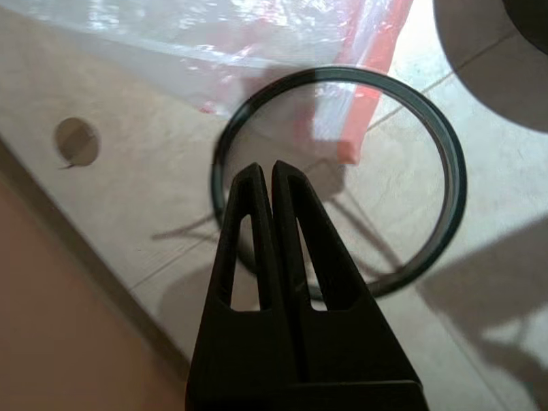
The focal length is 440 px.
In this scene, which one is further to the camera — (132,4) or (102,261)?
(102,261)

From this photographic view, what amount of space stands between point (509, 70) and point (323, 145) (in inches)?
7.48

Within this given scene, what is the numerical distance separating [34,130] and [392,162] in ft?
1.41

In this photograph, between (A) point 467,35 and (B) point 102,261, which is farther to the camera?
(B) point 102,261

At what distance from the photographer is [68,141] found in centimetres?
52.3

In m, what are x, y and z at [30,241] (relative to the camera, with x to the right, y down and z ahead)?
(-0.284, 0.042, 0.488)

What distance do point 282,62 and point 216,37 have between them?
7.2 centimetres

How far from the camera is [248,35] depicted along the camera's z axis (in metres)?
0.45

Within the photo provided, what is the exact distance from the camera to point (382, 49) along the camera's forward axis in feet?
1.49

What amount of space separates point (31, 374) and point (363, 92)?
1.411ft

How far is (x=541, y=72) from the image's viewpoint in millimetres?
444

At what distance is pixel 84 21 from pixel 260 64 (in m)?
0.19

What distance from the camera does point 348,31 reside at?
44.6 centimetres

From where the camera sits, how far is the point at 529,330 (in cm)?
53.6

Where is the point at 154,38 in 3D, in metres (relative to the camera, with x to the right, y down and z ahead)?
(-0.127, -0.177, 0.453)

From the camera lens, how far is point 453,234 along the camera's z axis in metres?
0.51

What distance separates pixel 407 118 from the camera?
474 mm

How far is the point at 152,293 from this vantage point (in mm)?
585

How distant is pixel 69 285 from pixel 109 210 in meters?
0.10

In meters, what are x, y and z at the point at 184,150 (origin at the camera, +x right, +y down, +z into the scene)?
(-0.106, -0.065, 0.511)
